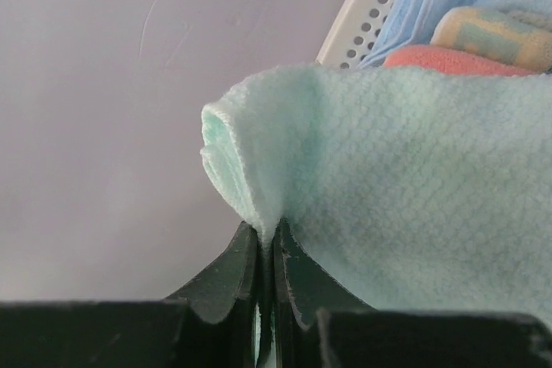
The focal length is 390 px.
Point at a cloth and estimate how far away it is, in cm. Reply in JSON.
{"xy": [450, 61], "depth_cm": 22.3}
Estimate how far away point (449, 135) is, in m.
0.132
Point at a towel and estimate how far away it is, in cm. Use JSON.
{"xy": [439, 191], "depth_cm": 13.3}
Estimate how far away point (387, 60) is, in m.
0.254
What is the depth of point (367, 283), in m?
0.143
